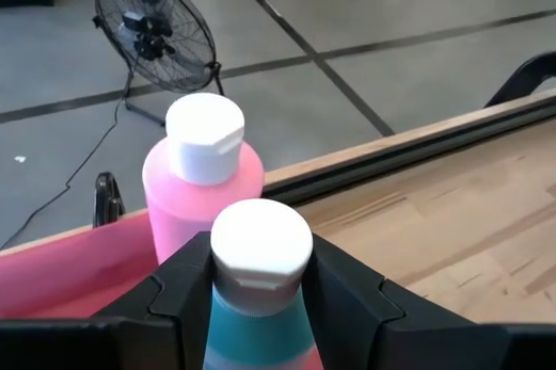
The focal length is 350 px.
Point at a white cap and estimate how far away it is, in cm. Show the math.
Pixel: (204, 116)
Endpoints: (205, 93), (205, 185)
Apparent span = 185 − 93 = 92 px
Real span ≈ 3.3 cm
Depth = focal length × real span ÷ apparent span = 350 × 3.3 ÷ 92 = 12.6 cm
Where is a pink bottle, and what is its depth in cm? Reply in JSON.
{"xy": [202, 171], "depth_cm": 12.2}
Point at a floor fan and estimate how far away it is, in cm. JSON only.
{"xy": [157, 32], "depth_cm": 134.5}
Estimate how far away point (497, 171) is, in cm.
34.8
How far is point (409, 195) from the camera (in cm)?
32.0
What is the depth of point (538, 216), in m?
0.316
